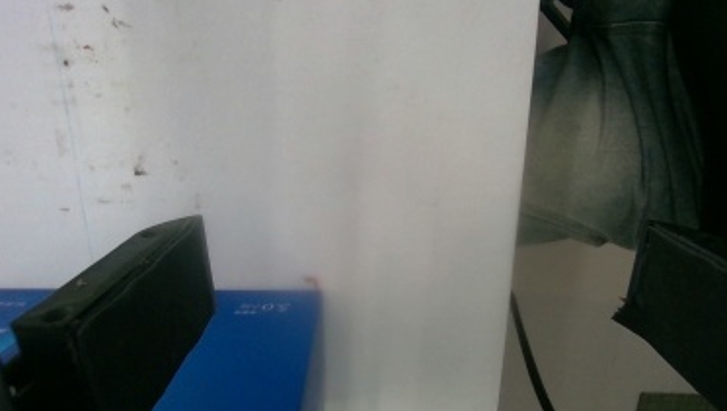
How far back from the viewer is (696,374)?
0.073 metres

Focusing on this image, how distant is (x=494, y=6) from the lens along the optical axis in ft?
0.867

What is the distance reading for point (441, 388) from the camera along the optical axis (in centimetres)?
32.6

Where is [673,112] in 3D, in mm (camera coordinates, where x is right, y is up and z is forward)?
(269, 81, 358)

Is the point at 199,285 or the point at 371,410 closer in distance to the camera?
the point at 199,285

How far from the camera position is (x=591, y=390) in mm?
1085

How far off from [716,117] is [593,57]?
0.125m

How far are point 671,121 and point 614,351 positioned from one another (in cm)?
91.3

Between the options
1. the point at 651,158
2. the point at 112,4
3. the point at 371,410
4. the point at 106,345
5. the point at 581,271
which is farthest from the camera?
the point at 581,271

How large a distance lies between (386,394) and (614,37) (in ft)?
1.262

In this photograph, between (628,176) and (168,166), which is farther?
(628,176)

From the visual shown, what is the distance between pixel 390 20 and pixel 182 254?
22.7 cm

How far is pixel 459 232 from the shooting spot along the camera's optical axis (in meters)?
0.297

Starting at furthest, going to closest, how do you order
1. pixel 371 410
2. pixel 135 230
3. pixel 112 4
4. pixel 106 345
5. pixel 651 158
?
pixel 651 158
pixel 371 410
pixel 135 230
pixel 112 4
pixel 106 345

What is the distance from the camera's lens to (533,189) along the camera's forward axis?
1.292 feet

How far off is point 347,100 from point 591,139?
9.64 inches

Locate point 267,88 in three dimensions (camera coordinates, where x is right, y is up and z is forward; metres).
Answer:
(-0.060, 0.074, 0.273)

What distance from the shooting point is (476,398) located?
329mm

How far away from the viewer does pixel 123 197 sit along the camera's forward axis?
287mm

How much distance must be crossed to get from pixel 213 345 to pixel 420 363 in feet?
0.527

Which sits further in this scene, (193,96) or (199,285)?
(193,96)

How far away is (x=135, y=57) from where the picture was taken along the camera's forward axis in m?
0.267

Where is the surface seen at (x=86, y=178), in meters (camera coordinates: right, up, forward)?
(-0.182, 0.018, 0.283)
